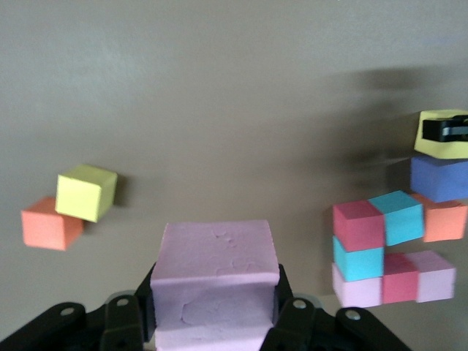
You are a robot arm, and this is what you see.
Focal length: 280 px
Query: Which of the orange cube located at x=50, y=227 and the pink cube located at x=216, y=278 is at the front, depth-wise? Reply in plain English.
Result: The pink cube, it seems.
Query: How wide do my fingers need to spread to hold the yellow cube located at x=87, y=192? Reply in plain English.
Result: It measures about 8.9 centimetres.
